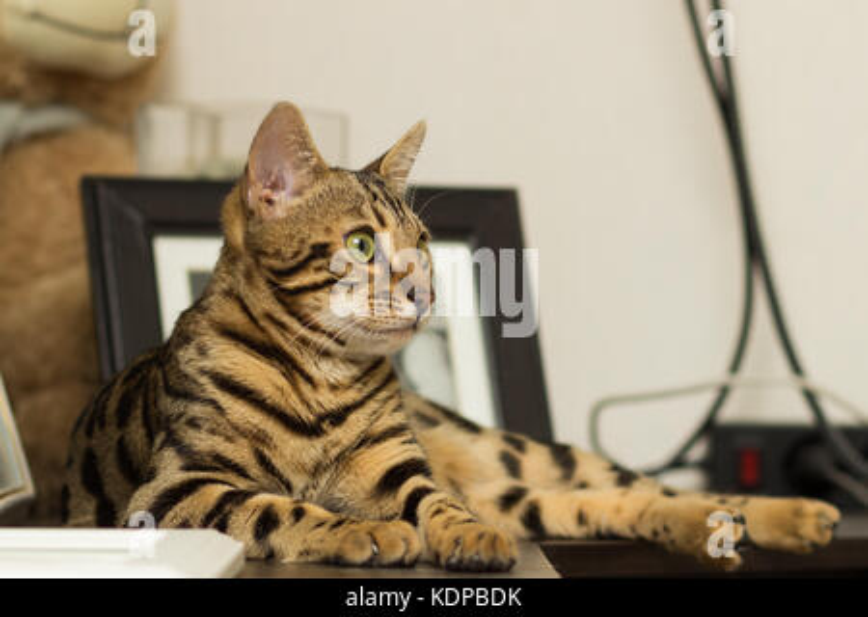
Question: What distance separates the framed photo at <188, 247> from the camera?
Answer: About 84 centimeters.

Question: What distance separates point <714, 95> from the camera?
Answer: About 97 centimeters.

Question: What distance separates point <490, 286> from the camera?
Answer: About 89 centimeters.

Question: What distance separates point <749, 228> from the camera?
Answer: About 96 centimeters.

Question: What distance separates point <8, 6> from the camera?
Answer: About 83 centimeters.

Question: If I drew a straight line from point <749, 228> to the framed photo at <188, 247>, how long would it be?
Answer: About 37 centimeters.

